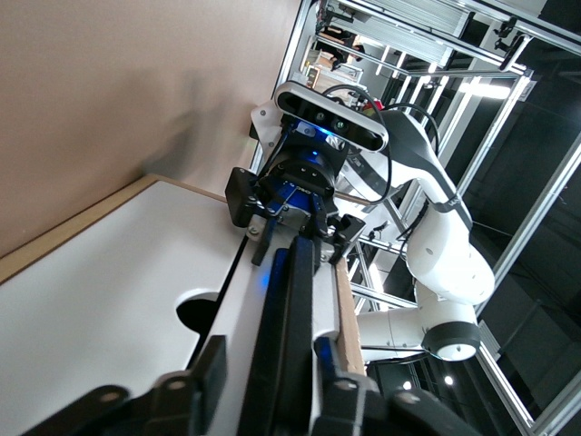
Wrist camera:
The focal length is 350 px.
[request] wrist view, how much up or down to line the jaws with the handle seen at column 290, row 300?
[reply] The up/down offset of the handle from the tool axis, in the tool frame, is 1.9 cm up.
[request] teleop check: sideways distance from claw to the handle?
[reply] The lateral shift required before the jaws line up with the handle is 0.9 cm right.
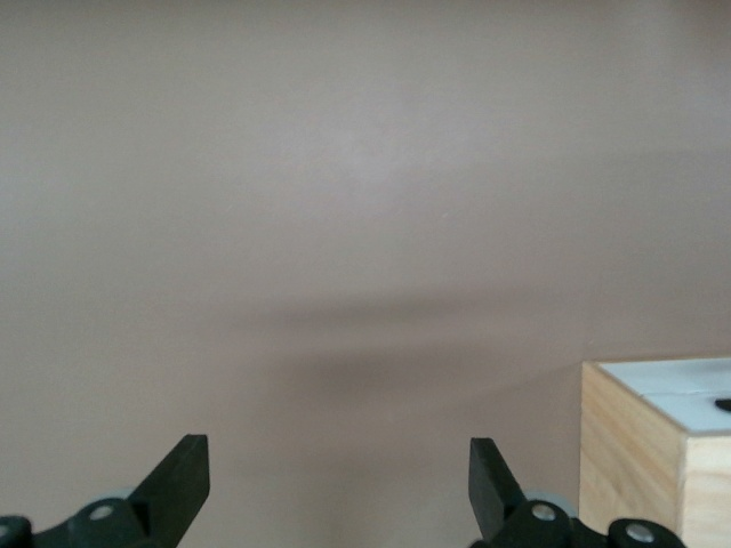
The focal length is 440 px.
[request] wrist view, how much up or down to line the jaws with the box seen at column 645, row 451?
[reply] The up/down offset of the box seen at column 645, row 451 from the tool axis, in the tool frame, is 14.0 cm down.
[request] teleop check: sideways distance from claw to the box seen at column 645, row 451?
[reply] The lateral shift required before the jaws line up with the box seen at column 645, row 451 is 29.5 cm right.
